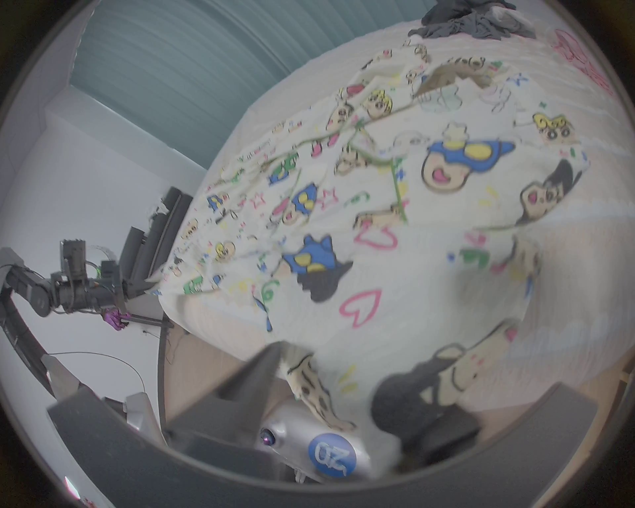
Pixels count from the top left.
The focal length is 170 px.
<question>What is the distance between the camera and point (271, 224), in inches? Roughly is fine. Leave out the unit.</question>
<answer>7</answer>
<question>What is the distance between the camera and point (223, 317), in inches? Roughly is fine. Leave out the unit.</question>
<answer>8</answer>
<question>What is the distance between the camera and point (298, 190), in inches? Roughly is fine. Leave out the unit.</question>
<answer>7</answer>
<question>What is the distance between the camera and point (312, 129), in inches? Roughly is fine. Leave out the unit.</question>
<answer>9</answer>
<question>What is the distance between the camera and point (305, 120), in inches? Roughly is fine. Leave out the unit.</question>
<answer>10</answer>
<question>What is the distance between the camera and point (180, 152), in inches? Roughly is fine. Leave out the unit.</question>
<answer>63</answer>
